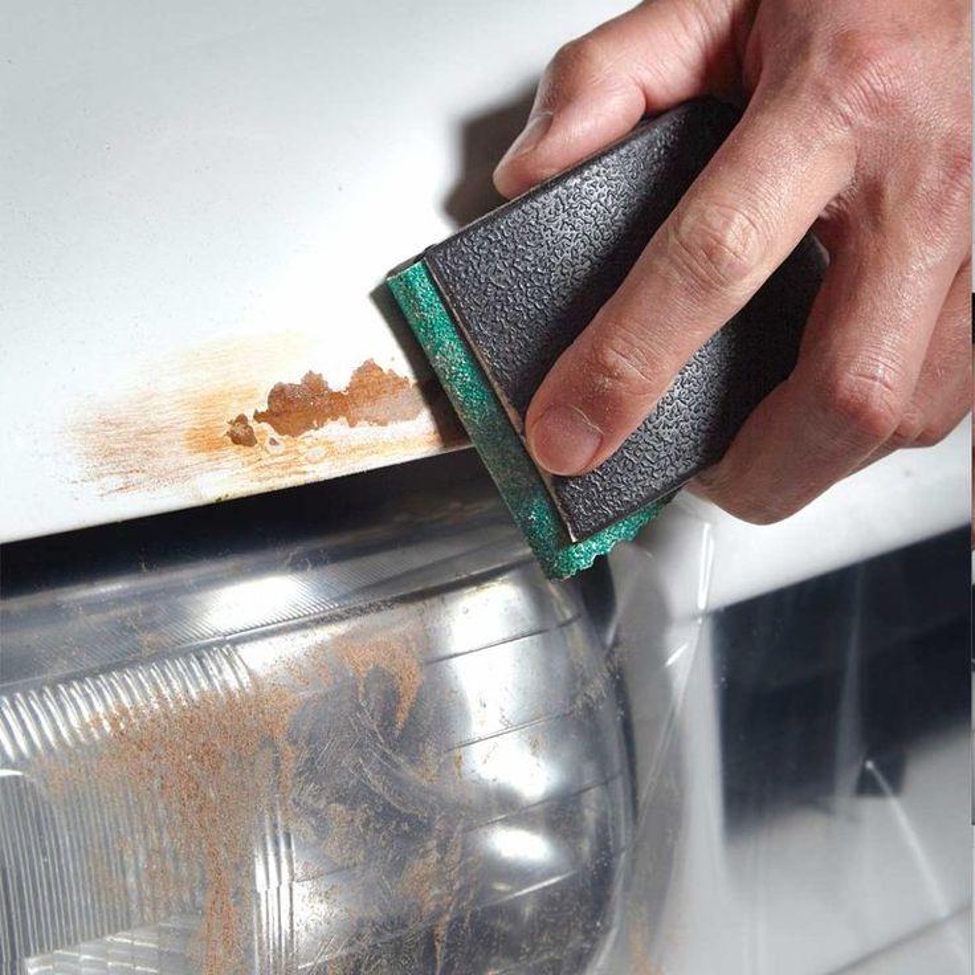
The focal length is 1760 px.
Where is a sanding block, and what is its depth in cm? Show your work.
Pixel: (558, 293)
Edge pixels: (546, 571), (645, 122)
Apparent size = sqrt((645 - 546)^2 + (571 - 122)^2) = 460 px
Actual size ≈ 9.3 cm
Distance from the camera = focal length * actual size / apparent size = 1760 * 9.3 / 460 = 35.6 cm
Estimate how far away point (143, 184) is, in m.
0.333
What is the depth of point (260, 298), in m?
0.341
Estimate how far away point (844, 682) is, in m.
0.435
